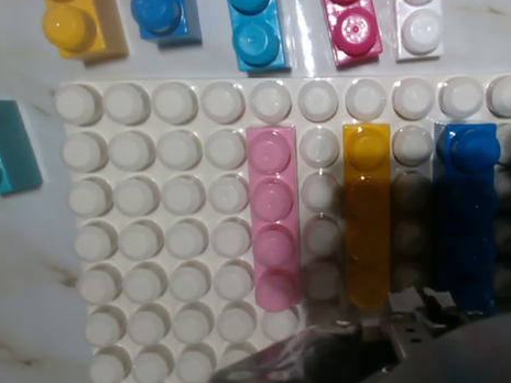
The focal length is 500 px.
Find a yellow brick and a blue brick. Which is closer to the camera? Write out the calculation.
Yellow brick: at (83, 29), depth ≈ 30.6 cm
Blue brick: at (4, 165), depth ≈ 34.0 cm
Depths: 30.6 < 34.0
Answer: yellow brick
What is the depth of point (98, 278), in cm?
35.0
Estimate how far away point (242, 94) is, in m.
0.341
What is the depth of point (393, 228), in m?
0.349
